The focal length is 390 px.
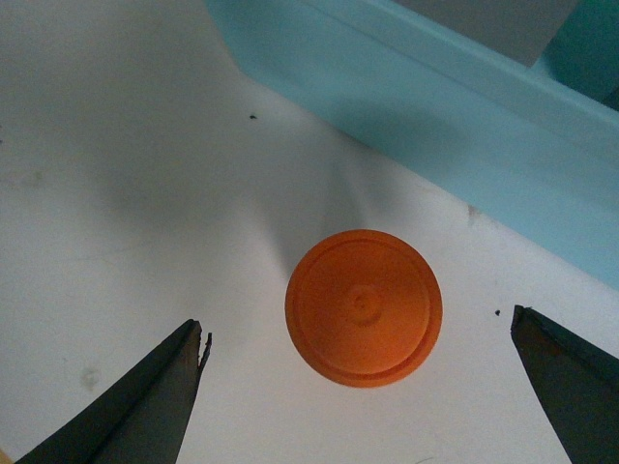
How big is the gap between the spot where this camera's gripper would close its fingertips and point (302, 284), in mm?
20

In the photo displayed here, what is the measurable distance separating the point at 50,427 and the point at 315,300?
0.168 metres

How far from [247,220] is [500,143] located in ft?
0.410

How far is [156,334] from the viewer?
19.5 centimetres

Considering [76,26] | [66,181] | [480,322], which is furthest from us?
[76,26]

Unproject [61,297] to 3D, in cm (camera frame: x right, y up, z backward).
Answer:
(-13.2, -3.2, -20.2)

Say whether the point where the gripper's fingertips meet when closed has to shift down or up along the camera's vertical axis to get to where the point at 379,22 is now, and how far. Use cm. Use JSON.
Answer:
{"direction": "up", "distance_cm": 8.8}

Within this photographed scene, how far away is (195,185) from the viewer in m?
0.212

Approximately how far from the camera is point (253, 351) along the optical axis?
0.190 meters

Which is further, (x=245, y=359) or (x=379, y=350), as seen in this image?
(x=245, y=359)

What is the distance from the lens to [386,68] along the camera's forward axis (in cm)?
13.7

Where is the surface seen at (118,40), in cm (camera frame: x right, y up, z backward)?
(-12.0, 12.3, -23.8)

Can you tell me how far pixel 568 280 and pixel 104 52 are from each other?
0.293 metres

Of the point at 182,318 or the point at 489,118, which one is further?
the point at 182,318

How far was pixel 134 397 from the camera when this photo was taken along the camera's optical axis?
7.2cm

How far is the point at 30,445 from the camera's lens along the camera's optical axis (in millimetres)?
188

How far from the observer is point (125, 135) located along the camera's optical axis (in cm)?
22.2

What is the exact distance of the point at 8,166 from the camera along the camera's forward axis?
0.728 feet

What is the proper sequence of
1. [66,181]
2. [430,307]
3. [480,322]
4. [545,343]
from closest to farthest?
[545,343]
[430,307]
[480,322]
[66,181]

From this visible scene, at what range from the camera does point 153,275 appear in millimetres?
201

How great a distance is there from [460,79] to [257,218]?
0.121 meters

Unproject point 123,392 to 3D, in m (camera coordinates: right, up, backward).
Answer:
(-0.036, -0.030, -0.073)

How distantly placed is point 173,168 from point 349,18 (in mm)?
131

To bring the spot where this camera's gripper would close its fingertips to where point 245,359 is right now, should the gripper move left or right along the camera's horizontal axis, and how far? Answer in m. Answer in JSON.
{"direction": "left", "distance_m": 0.040}

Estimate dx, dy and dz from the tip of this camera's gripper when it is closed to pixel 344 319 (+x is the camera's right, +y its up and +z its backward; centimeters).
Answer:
(0.2, -0.1, -1.0)

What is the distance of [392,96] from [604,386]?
0.118 meters

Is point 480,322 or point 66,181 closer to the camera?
point 480,322
